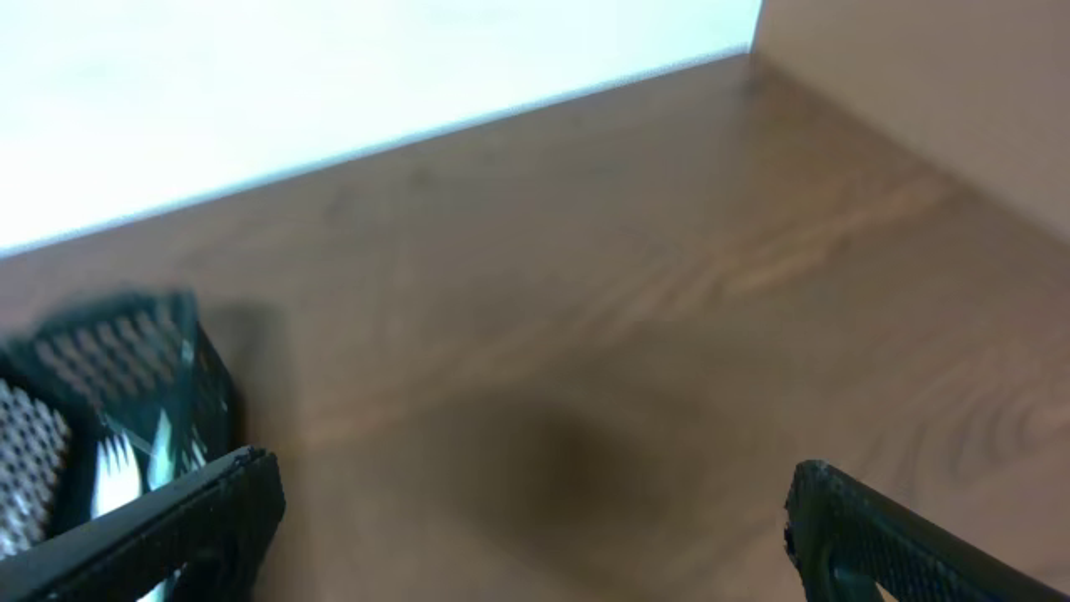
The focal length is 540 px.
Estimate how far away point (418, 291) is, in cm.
46.2
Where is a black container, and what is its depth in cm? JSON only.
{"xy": [117, 358], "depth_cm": 36.0}
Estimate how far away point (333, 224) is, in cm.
53.7
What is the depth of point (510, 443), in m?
0.36
